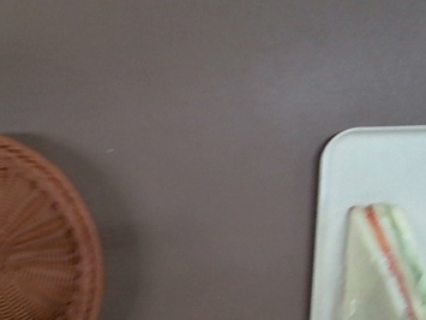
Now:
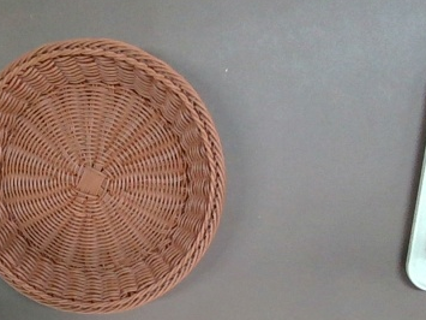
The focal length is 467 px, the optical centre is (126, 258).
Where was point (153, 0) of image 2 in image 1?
[35, 87]
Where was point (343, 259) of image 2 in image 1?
out of view
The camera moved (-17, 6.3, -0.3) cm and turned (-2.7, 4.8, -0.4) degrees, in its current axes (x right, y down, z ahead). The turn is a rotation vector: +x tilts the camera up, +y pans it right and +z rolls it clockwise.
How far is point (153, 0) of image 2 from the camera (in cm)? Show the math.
Same point in image 1: (35, 87)
Lens distortion: small
Without the rotation = (35, 87) rotated by (2.7, -4.8, 0.4) degrees = (-7, 57)
Disparity in x = -7 - 153 = -160 px
Pixels from centre = -7 - 126 = -133 px
Depth = (focal length * move right - pixels from centre * move ahead) / disparity = (467 * (-17) - (-133) * (-0.3)) / (-160) = (-7939 - 39.9) / (-160) = -7978.9 / (-160) = 49.9 cm
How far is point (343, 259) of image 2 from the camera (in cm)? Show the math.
Same point in image 1: out of view, so can't triangulate
Depth by eye: about 56.0 cm
